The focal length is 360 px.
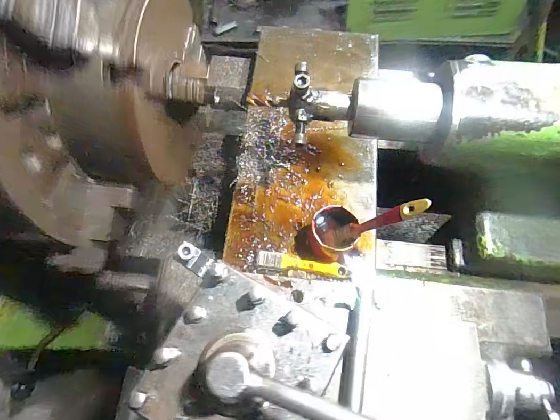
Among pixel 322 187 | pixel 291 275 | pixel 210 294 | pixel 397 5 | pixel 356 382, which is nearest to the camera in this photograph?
pixel 210 294

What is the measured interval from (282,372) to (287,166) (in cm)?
31.9

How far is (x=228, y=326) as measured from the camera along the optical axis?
0.309 m

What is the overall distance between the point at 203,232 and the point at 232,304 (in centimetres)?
36.7

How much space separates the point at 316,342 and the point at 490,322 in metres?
0.336

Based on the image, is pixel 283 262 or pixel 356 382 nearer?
pixel 356 382

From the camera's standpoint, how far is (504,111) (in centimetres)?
36.4

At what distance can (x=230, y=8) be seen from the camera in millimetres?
1409

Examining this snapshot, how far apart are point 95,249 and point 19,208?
115 mm

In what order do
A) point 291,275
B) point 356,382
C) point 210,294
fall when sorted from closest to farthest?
point 210,294
point 356,382
point 291,275

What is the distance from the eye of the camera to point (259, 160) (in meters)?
0.546

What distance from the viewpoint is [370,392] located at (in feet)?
1.389

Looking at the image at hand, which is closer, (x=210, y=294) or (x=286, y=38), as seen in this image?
(x=210, y=294)

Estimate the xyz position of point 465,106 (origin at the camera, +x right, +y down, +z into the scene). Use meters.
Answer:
(0.193, -0.108, 0.366)

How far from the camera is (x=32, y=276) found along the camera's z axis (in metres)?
0.660

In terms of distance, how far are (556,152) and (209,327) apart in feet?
1.292

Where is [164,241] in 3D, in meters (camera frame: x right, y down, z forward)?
(-0.230, 0.062, 0.713)

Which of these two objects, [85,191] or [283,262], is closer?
[85,191]

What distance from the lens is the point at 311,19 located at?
4.846ft

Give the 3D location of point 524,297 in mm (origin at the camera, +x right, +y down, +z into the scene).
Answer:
(352, 126, 508)

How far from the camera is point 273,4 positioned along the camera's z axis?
1434mm

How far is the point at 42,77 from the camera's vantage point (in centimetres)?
32.6

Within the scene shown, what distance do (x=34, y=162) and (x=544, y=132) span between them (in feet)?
1.649
